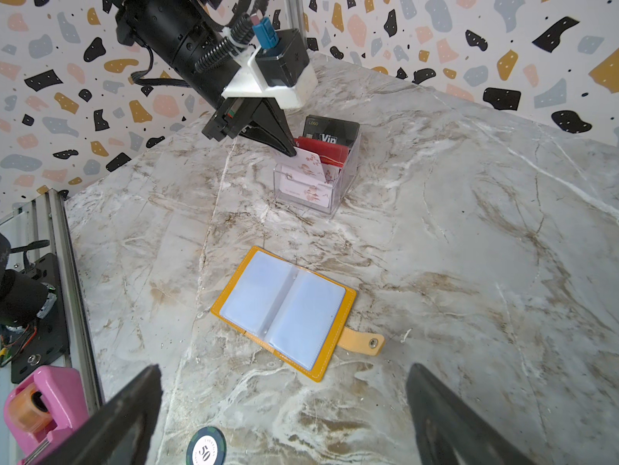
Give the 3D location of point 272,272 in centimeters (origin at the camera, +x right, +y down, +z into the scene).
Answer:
(-5.1, 4.9, 33.9)

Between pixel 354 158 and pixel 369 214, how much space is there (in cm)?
8.4

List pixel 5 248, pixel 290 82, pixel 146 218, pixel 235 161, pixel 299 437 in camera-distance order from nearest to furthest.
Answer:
pixel 290 82
pixel 299 437
pixel 5 248
pixel 146 218
pixel 235 161

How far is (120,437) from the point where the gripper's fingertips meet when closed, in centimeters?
5.0

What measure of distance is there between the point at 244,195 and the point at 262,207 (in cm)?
4.7

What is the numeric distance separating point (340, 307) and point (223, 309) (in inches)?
5.76

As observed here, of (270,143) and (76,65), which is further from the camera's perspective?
(76,65)

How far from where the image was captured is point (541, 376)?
0.856 feet

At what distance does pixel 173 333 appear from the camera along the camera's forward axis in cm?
32.0

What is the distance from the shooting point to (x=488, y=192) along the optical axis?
37.9 cm

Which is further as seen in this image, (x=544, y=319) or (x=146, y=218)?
(x=146, y=218)

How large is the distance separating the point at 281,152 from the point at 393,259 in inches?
7.47

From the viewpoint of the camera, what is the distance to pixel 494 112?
1.534ft

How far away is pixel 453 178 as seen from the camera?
402 mm

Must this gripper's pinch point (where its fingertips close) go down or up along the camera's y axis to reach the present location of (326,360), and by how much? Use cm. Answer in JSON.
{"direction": "down", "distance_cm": 7.7}

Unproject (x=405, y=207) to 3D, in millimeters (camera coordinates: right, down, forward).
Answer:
(133, -33, 383)

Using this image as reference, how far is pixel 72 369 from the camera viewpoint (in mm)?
302

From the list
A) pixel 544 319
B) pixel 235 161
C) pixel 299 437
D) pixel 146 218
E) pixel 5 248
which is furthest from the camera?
pixel 235 161

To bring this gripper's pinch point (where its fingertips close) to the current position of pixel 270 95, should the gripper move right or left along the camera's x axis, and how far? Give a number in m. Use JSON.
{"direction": "left", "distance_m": 0.025}

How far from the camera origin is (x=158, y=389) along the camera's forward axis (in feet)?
0.29

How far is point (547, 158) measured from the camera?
40.0 centimetres

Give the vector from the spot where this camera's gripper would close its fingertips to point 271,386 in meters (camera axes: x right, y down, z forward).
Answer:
(-0.032, 0.104, 0.182)

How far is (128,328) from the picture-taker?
331 mm

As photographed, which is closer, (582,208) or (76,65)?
(582,208)

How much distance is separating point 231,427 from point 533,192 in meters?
0.45

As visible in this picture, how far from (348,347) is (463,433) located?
8.93 inches

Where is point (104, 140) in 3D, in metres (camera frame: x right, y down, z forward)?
(-0.478, -0.201, 0.559)
